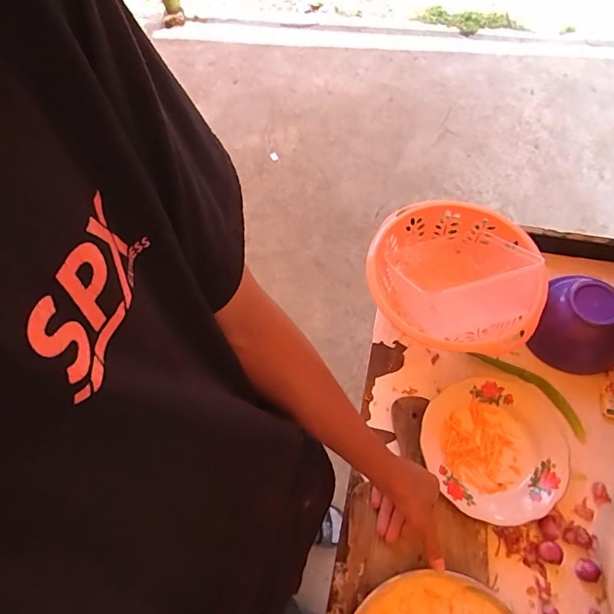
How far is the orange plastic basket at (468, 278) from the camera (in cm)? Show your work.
Edges: (365, 275), (548, 275)
Actual span ≈ 28.3 cm
Span in pixels = 548 − 365 = 183 px
Focal length ≈ 440 px
Distance = focal length × actual span / span in pixels = 440 × 28.3 / 183 = 68.0 cm
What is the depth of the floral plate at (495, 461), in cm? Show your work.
Edges: (421, 449), (569, 449)
Actual span ≈ 20.1 cm
Span in pixels = 569 − 421 = 148 px
Distance = focal length × actual span / span in pixels = 440 × 20.1 / 148 = 59.8 cm
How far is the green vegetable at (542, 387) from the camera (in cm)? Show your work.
Edges: (470, 353), (583, 441)
Actual span ≈ 20.7 cm
Span in pixels = √((583 − 470)² + (441 − 353)²) = 143 px
Distance = focal length × actual span / span in pixels = 440 × 20.7 / 143 = 63.7 cm
